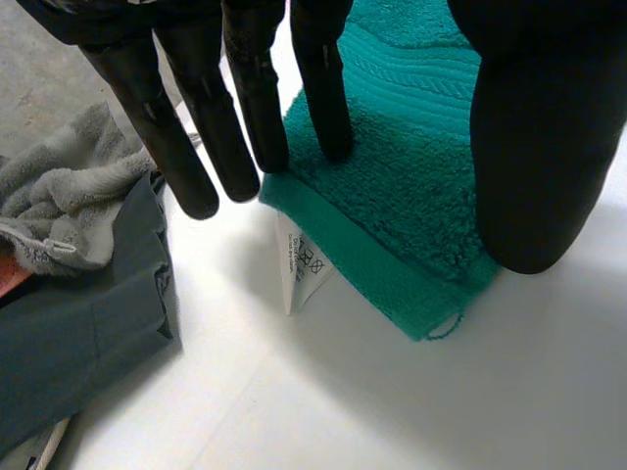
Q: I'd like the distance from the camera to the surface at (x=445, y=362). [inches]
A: 4.2 inches
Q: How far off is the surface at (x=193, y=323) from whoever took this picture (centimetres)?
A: 17.6 centimetres
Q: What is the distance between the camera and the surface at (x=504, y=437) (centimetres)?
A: 8.8 centimetres
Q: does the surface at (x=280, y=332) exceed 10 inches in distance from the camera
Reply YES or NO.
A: NO
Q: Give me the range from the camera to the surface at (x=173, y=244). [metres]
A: 0.239 metres
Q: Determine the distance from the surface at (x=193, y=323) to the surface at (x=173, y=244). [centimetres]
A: 7.9 centimetres
